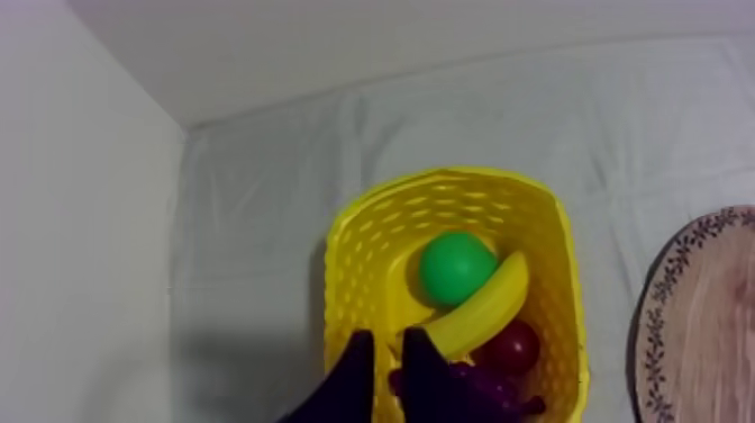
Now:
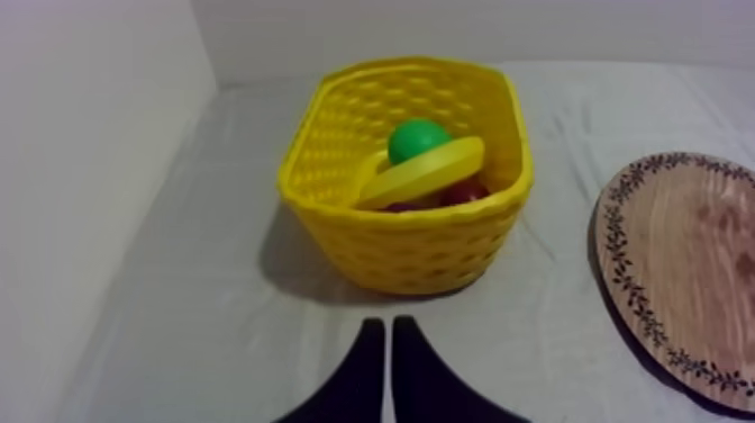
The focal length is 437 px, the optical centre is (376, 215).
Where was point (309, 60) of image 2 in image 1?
[282, 82]
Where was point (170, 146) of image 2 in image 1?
[161, 247]
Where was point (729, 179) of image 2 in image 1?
out of view
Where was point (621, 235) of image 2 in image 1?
[659, 346]
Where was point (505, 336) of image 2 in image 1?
out of view
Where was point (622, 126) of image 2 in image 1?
[667, 164]
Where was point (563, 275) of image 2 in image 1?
[603, 392]
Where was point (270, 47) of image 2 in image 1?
[230, 78]
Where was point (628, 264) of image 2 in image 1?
[662, 381]
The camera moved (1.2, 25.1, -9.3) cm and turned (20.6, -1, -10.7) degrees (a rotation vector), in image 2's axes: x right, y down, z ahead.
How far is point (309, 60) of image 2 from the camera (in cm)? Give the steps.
In image 1: (282, 82)
Lens distortion: too large to triangulate
Depth by eye ≈ 64.6 cm
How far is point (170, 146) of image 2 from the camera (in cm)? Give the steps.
In image 1: (161, 247)
Lens distortion: too large to triangulate
Depth by eye ≈ 54.2 cm
